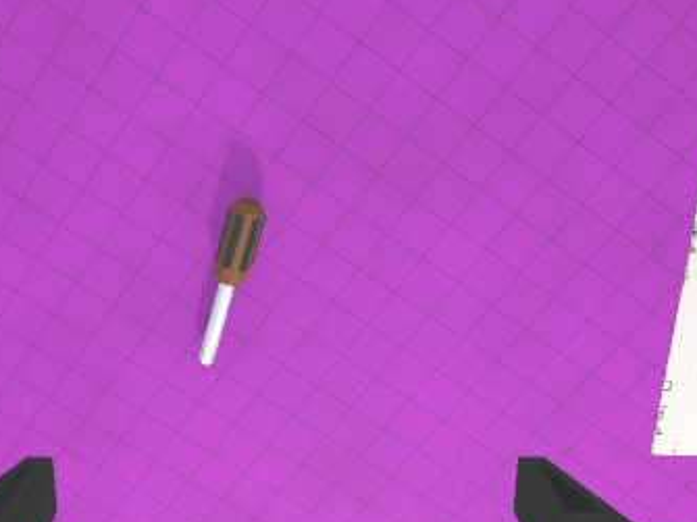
[request] Check whether the distance from the camera to pixel (134,489) is below 200 millimetres.
[reply] No.
[request] Determine whether the screwdriver at (231,265) is positioned at a distance of less than 220 millimetres from the camera.
[reply] No.
[request] Please tell me the depth of pixel (408,250) as seen from the camera. A rough figure will do. Spell it out.
[reply] Four hundred eight millimetres.
[request] Looking at this photo, what's the depth of pixel (406,277)? A rough figure will do. Spell it out.
[reply] Four hundred thirteen millimetres.
[request] For this image, determine the depth of pixel (421,107). A rough figure will do. Spell it out.
[reply] Three hundred eighty-one millimetres.
[request] What's the range from the camera to pixel (308,148)? A rough figure will do. Spell it out.
[reply] Three hundred eighty-six millimetres.
